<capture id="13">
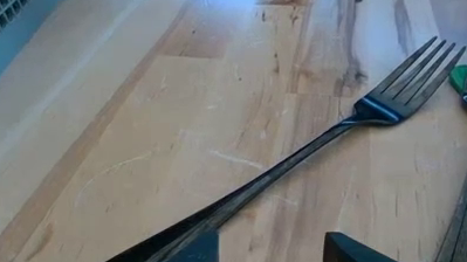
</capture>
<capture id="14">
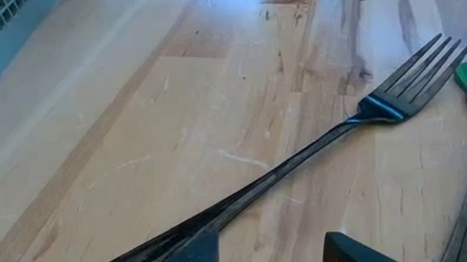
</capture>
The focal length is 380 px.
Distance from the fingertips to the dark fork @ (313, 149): 7.8 cm.
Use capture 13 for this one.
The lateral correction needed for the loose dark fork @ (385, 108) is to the right.
